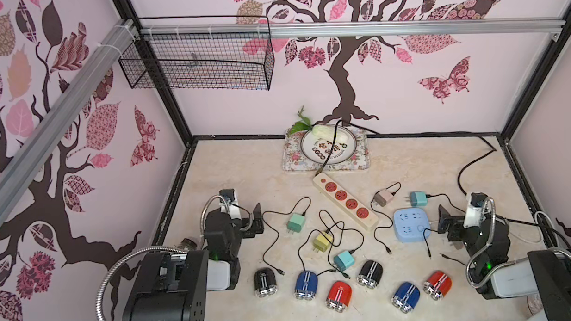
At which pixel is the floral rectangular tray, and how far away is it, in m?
(294, 159), 1.159 m
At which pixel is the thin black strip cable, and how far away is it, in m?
(369, 133), 1.252 m
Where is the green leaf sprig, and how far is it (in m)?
(305, 125), 1.211 m
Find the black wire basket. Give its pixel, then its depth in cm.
(190, 53), 95.6 cm
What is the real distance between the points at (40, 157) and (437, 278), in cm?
89.3
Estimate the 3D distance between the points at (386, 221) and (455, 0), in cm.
64.5
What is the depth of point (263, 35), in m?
0.93
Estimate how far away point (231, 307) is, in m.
0.86
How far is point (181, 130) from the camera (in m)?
1.19
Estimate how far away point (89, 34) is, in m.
0.76
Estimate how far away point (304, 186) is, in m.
1.09
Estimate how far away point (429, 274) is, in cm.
89.7
